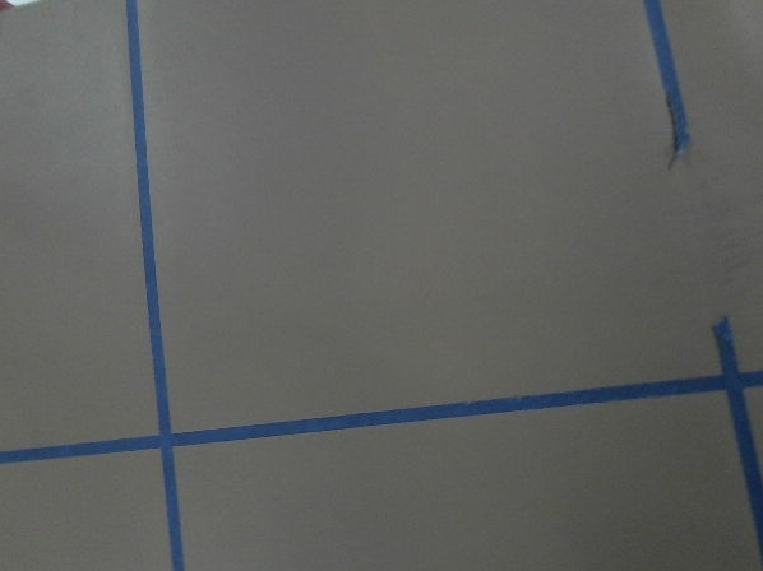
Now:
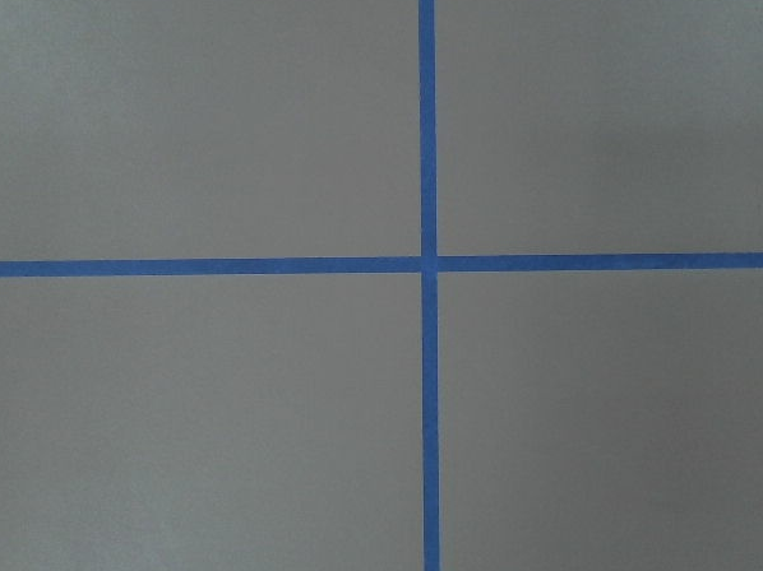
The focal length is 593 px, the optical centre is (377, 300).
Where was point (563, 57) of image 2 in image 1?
[249, 263]
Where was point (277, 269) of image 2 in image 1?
[60, 454]
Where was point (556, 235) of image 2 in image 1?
[259, 407]
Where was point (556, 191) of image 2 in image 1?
[256, 371]
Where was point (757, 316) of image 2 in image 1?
[433, 463]
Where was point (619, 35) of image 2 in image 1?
[290, 238]
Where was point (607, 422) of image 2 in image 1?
[318, 568]
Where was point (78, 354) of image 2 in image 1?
out of view
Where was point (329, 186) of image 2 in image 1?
[91, 385]
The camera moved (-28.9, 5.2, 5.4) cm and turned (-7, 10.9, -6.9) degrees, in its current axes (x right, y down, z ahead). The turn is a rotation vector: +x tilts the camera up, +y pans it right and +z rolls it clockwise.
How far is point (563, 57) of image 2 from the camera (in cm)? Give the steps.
In image 1: (249, 263)
Lens distortion: small
With the camera's turn undone = (249, 263) rotated by (7, -10.9, 6.9) degrees = (132, 161)
Parallax in x = 132 - 563 = -431 px
Pixels from centre = 132 - 377 = -245 px
Depth = (focal length * move right - pixels from centre * move ahead) / parallax = (593 * (-28.9) - (-245) * 5.4) / (-431) = (-17137.7 - (-1323)) / (-431) = -15814.7 / (-431) = 36.7 cm
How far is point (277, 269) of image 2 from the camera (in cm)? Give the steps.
In image 1: (60, 454)
Lens distortion: small
With the camera's turn undone = (60, 454) rotated by (7, -10.9, 6.9) degrees = (-109, 344)
Parallax in x = -109 - 277 = -386 px
Pixels from centre = -109 - 377 = -486 px
Depth = (focal length * move right - pixels from centre * move ahead) / parallax = (593 * (-28.9) - (-486) * 5.4) / (-386) = (-17137.7 - (-2624.4)) / (-386) = -14513.3 / (-386) = 37.6 cm
